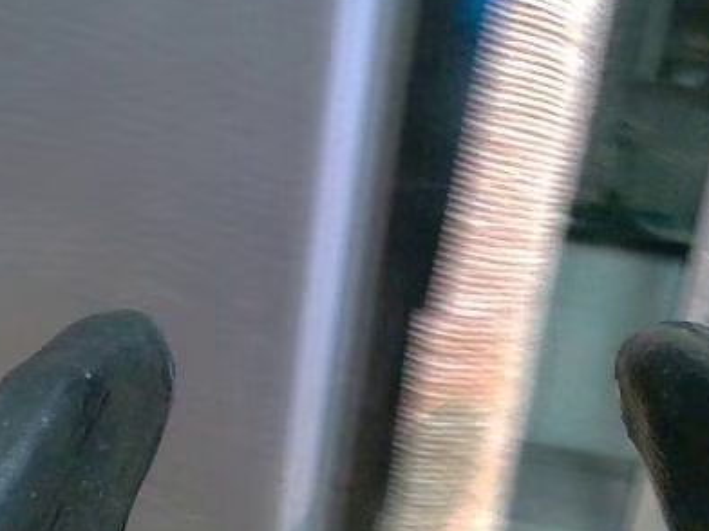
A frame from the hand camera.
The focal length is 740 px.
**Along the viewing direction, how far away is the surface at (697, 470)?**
Its depth is about 83 mm.

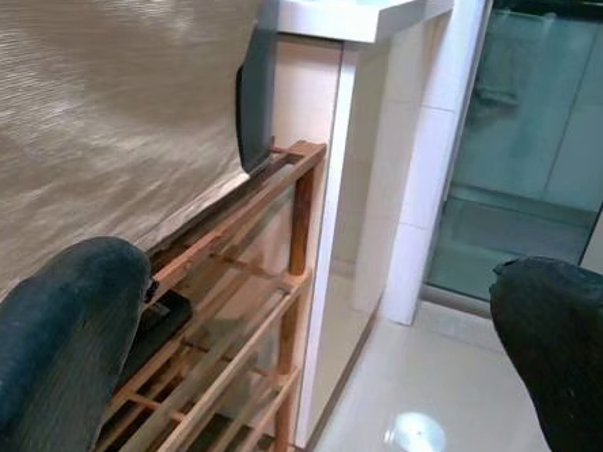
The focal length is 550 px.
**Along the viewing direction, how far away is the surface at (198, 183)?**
Its depth is about 424 mm.

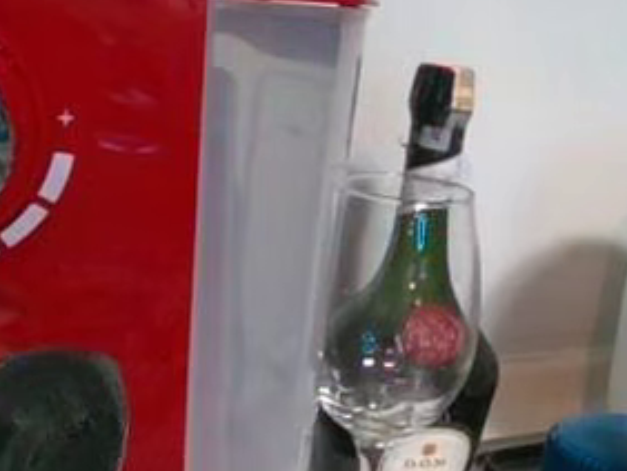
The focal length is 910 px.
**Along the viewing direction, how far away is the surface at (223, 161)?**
Its depth is about 261 mm.

